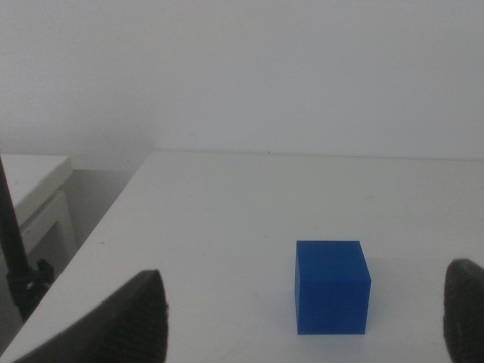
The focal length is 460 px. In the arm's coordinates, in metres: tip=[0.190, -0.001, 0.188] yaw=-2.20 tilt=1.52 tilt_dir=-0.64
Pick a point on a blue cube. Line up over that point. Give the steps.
Blue cube: pixel (333, 285)
Spot straight below the gripper: below the picture
Gap right in the picture ≈ 0.027 m
Gap up in the picture ≈ 0.163 m
Picture right, in the arm's axes = (cos(yaw), sin(yaw)) = (cos(-2.20), sin(-2.20)) = (-0.589, -0.808)
Picture up, in the arm's axes = (-sin(yaw), cos(yaw)) = (0.808, -0.589)
Move = gap right × picture right + gap up × picture up = 0.027 × (-0.589, -0.808) + 0.163 × (0.808, -0.589) = (0.116, -0.118) m
Target = tip + move = (0.190, -0.001) + (0.116, -0.118) = (0.306, -0.119) m
Length of the move = √(0.116² + (-0.118)²) = 0.165 m
Already lined up (within 0.02 m)? 0.165 ≥ 0.02, so no
